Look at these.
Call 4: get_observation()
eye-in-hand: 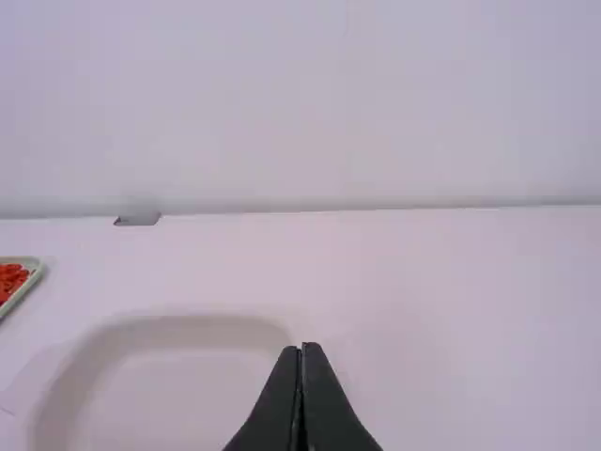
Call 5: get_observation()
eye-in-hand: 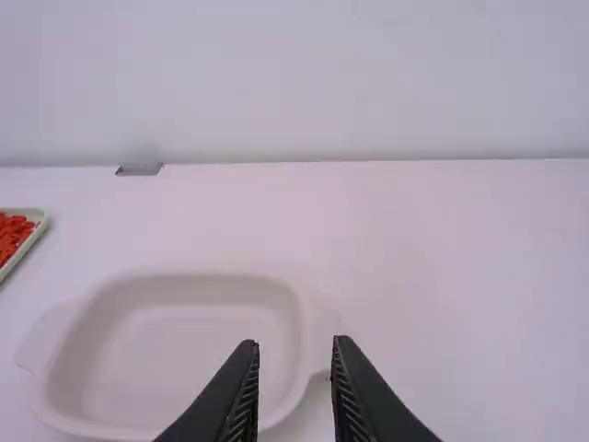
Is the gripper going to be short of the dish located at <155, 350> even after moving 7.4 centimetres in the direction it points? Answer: yes
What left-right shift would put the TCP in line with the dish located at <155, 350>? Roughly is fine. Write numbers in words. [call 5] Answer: left twelve centimetres
